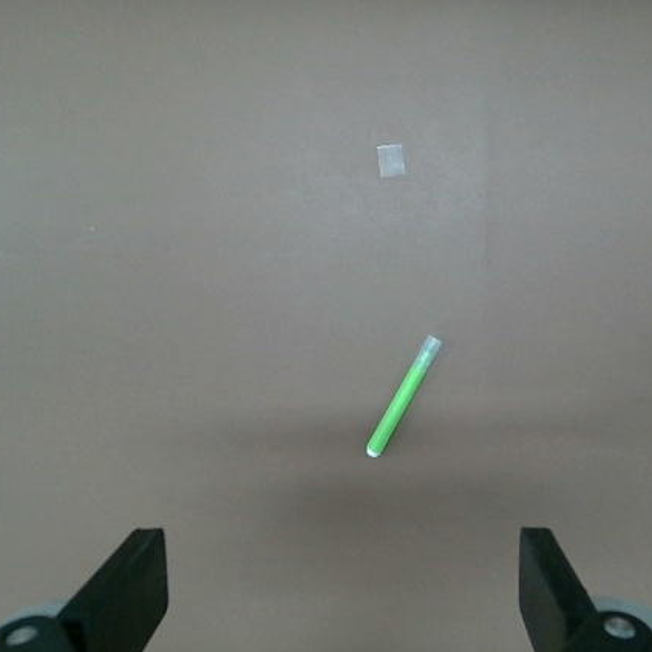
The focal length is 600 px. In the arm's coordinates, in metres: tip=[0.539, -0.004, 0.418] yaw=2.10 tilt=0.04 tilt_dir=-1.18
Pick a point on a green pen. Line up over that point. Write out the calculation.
Green pen: at (405, 397)
Going straight down, the gripper lands at: (390, 343)
Error right in the picture ≈ 0.014 m
Error up in the picture ≈ -0.051 m
Picture right, in the arm's axes = (cos(yaw), sin(yaw)) = (cos(2.10), sin(2.10)) = (-0.505, 0.863)
Picture up, in the arm's axes = (-sin(yaw), cos(yaw)) = (-0.863, -0.505)
Move = error right × picture right + error up × picture up = 0.014 × (-0.505, 0.863) + (-0.051) × (-0.863, -0.505) = (0.037, 0.038) m
New position = tip + move = (0.539, -0.004) + (0.037, 0.038) = (0.576, 0.034) m
Distance to move = √(0.037² + 0.038²) = 0.053 m
Already lined up (within 0.02 m)? 0.053 ≥ 0.02, so no
